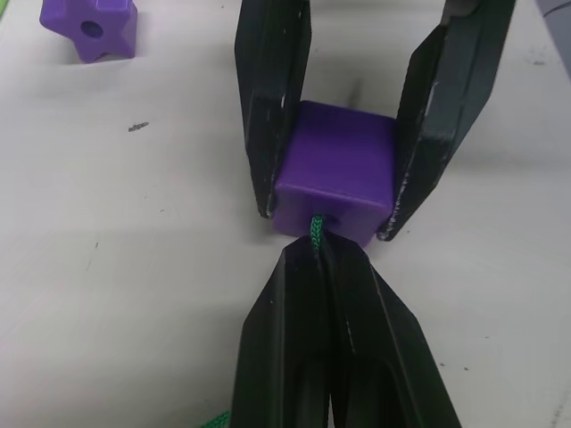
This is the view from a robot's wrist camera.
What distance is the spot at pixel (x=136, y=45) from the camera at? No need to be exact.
6 inches.
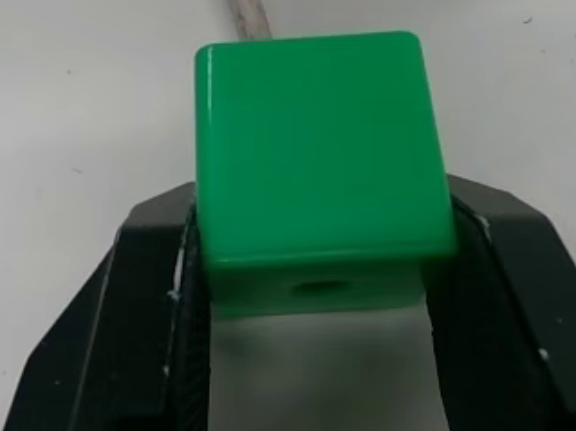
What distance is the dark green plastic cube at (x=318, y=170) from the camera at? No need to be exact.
3 inches.
